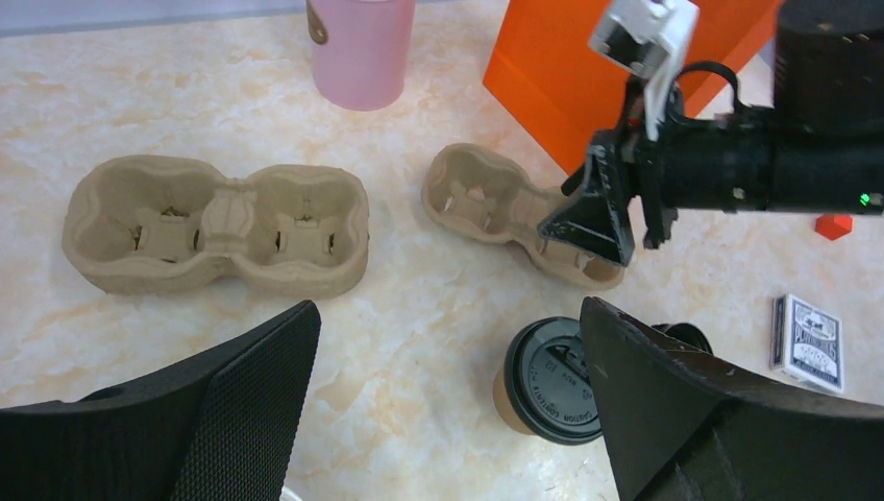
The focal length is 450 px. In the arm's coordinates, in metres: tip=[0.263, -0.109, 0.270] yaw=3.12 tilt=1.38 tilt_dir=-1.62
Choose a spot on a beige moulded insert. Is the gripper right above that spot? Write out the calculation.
Beige moulded insert: pixel (170, 224)
Where the gripper would land: (391, 425)
Gap right in the picture: about -0.198 m
Gap up in the picture: about 0.145 m
Picture right, in the arm's axes = (cos(yaw), sin(yaw)) = (cos(3.12), sin(3.12)) = (-1.000, 0.022)
Picture up, in the arm's axes = (-sin(yaw), cos(yaw)) = (-0.022, -1.000)
Move = gap right * picture right + gap up * picture up = -0.198 * (-1.000, 0.022) + 0.145 * (-0.022, -1.000) = (0.195, -0.149) m
New position = tip + move = (0.263, -0.109) + (0.195, -0.149) = (0.458, -0.258) m
Length of the move = sqrt(0.195^2 + (-0.149)^2) = 0.245 m
Lined up (within 0.02 m)? 0.245 >= 0.02, so no
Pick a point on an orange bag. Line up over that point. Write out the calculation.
Orange bag: pixel (554, 82)
Where the gripper would land: (391, 425)
Gap right in the picture: about 0.144 m
Gap up in the picture: about 0.337 m
Picture right, in the arm's axes = (cos(yaw), sin(yaw)) = (cos(3.12), sin(3.12)) = (-1.000, 0.022)
Picture up, in the arm's axes = (-sin(yaw), cos(yaw)) = (-0.022, -1.000)
Move = gap right * picture right + gap up * picture up = 0.144 * (-1.000, 0.022) + 0.337 * (-0.022, -1.000) = (-0.151, -0.334) m
New position = tip + move = (0.263, -0.109) + (-0.151, -0.334) = (0.112, -0.443) m
Length of the move = sqrt((-0.151)^2 + (-0.334)^2) = 0.367 m
Lined up to begin with (within 0.02 m)? 0.367 >= 0.02, so no
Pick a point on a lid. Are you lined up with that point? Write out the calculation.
Lid: pixel (550, 396)
Where the gripper would land: (391, 425)
Gap right in the picture: about 0.100 m
Gap up in the picture: about 0.008 m
Picture right, in the arm's axes = (cos(yaw), sin(yaw)) = (cos(3.12), sin(3.12)) = (-1.000, 0.022)
Picture up, in the arm's axes = (-sin(yaw), cos(yaw)) = (-0.022, -1.000)
Move = gap right * picture right + gap up * picture up = 0.100 * (-1.000, 0.022) + 0.008 * (-0.022, -1.000) = (-0.100, -0.006) m
New position = tip + move = (0.263, -0.109) + (-0.100, -0.006) = (0.163, -0.115) m
Length of the move = sqrt((-0.100)^2 + (-0.006)^2) = 0.100 m
Lined up (within 0.02 m)? 0.100 >= 0.02, so no
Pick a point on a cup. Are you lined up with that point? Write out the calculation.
Cup: pixel (360, 28)
Where the gripper would land: (391, 425)
Gap right in the picture: about -0.061 m
Gap up in the picture: about 0.329 m
Picture right, in the arm's axes = (cos(yaw), sin(yaw)) = (cos(3.12), sin(3.12)) = (-1.000, 0.022)
Picture up, in the arm's axes = (-sin(yaw), cos(yaw)) = (-0.022, -1.000)
Move = gap right * picture right + gap up * picture up = -0.061 * (-1.000, 0.022) + 0.329 * (-0.022, -1.000) = (0.054, -0.330) m
New position = tip + move = (0.263, -0.109) + (0.054, -0.330) = (0.317, -0.439) m
Length of the move = sqrt(0.054^2 + (-0.330)^2) = 0.334 m
Lined up (within 0.02 m)? 0.334 >= 0.02, so no
